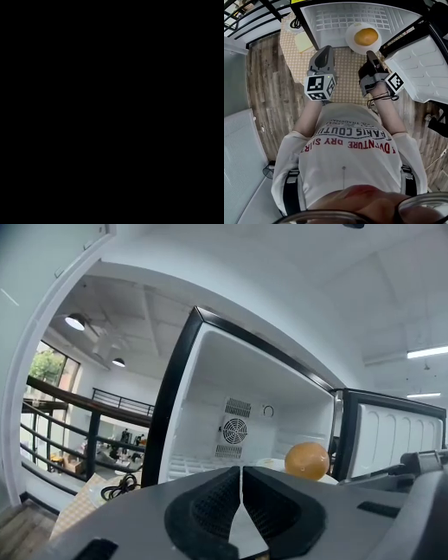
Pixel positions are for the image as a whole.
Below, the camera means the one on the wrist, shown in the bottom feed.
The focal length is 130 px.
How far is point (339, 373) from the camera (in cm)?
196.3
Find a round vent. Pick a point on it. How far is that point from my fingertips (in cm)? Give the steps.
Where the fingertips would meet: at (249, 463), depth ≈ 11.0 cm
Round vent: at (234, 432), depth ≈ 40.4 cm
Ahead = object depth − fingertip depth = 40.4 − 11.0 = 29.4 cm
Right of the fingertips ≈ -2.6 cm
Down from the fingertips ≈ 3.8 cm
Straight-line distance = √(ahead² + right² + down²) = √(29.4² + (-2.6)² + 3.8²) = 29.8 cm
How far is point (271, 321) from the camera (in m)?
1.25
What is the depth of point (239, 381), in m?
0.35
